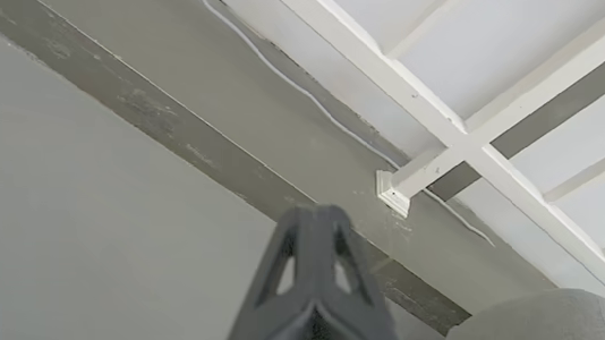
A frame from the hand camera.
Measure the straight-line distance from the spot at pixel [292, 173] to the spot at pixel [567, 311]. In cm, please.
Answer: Approximately 40.1 cm.
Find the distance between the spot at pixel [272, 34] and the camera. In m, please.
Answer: It's roughly 1.061 m from the lens.
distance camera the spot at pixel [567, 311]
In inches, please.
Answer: The depth is 26.1 in.
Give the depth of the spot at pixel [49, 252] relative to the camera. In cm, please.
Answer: It's roughly 56.6 cm from the lens.
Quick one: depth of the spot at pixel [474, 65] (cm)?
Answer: The camera is 107.7 cm from the spot at pixel [474, 65].
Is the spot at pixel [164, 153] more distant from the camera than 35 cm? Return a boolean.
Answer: True
